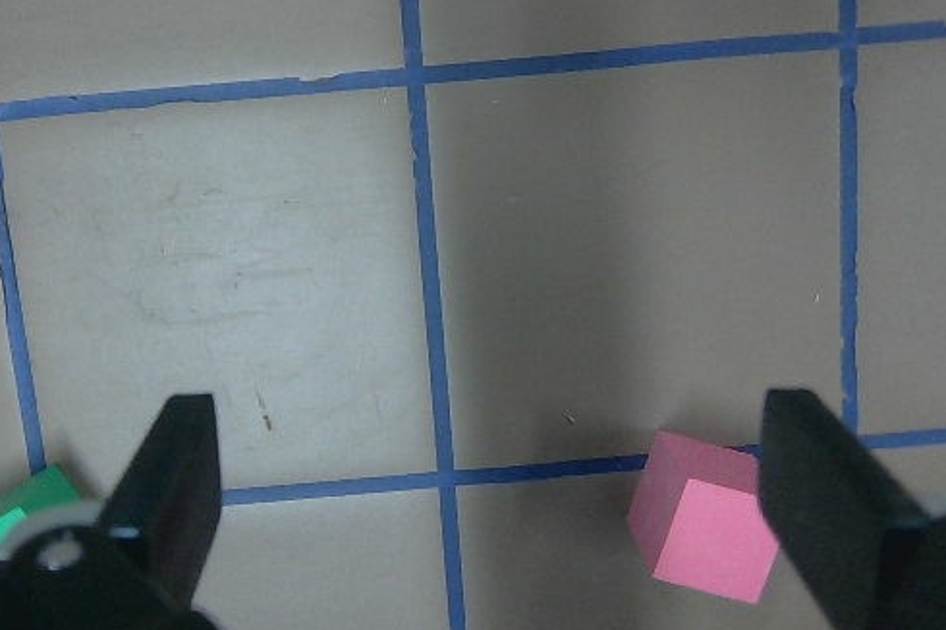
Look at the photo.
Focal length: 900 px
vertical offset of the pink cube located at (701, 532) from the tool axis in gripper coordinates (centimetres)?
In the end effector's frame, the vertical correction needed to align with the pink cube located at (701, 532) is 20.9 centimetres down.

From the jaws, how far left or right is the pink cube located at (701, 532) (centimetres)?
The horizontal offset in the image from the tool tip to the pink cube located at (701, 532) is 13.2 centimetres to the right.

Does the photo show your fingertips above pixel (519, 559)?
Yes.

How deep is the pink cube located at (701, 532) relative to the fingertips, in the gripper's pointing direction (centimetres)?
The gripper's remaining advance to be level with the pink cube located at (701, 532) is 29.2 centimetres.

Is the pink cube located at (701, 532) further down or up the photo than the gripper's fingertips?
In the photo, the pink cube located at (701, 532) appears further down.

